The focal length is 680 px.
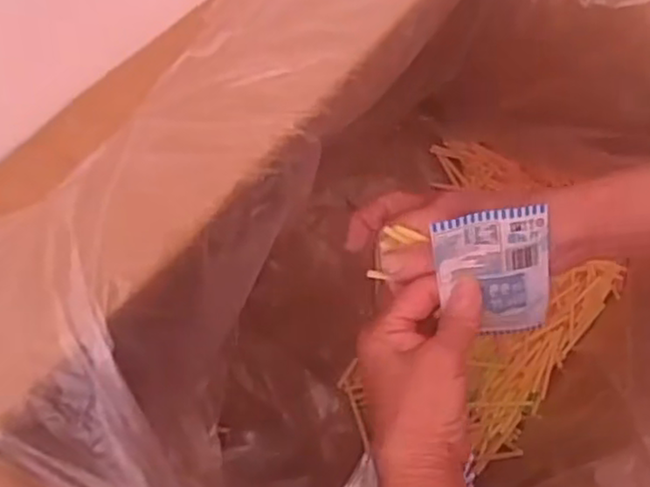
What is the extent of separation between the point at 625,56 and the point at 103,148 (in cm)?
30.3

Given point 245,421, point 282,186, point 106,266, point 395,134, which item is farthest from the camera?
point 395,134

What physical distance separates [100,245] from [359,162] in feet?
1.05

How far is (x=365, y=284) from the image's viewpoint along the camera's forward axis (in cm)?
58.8

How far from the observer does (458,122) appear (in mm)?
551

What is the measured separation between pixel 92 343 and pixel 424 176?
371mm

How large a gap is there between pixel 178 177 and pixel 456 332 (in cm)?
16.3

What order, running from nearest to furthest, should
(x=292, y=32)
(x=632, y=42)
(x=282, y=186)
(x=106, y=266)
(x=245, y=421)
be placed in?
1. (x=106, y=266)
2. (x=282, y=186)
3. (x=292, y=32)
4. (x=632, y=42)
5. (x=245, y=421)

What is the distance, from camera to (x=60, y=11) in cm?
57.5

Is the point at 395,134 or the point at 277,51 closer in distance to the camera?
the point at 277,51

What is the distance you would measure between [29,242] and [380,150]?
323mm

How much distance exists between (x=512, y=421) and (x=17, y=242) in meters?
0.36

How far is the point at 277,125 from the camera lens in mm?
322

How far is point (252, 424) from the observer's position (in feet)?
1.71

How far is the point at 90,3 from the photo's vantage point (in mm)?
589

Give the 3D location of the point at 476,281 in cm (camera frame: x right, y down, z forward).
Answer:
(8.9, 2.2, 38.9)

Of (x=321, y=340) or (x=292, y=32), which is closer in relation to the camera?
(x=292, y=32)

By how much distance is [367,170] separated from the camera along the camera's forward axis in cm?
59.0

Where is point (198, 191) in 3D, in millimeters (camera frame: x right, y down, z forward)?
(-49, -21, 308)

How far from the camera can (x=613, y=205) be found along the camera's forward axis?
14.30 inches

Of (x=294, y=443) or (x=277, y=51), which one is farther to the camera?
(x=294, y=443)

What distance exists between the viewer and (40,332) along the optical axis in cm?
28.8

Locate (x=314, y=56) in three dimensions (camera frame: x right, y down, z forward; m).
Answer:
(-0.002, -0.090, 0.343)
